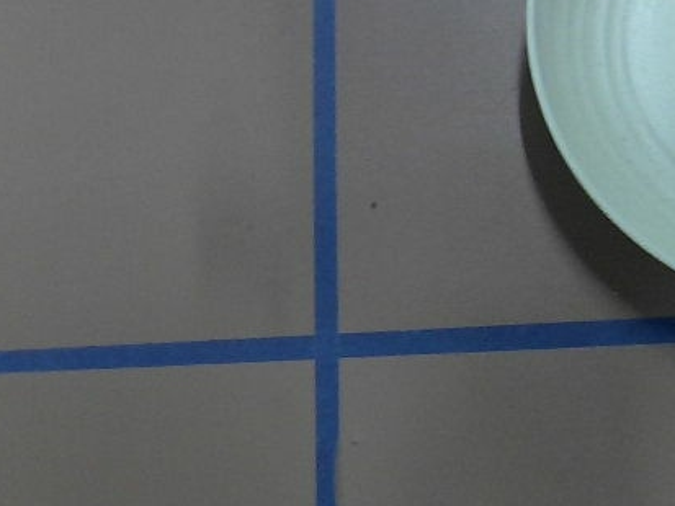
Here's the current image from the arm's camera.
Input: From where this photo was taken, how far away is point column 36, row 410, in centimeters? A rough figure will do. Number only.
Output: 34
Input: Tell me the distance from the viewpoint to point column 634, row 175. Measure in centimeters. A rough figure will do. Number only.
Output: 28
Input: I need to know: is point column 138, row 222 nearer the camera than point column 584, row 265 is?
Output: no
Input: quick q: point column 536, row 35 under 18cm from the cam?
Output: no
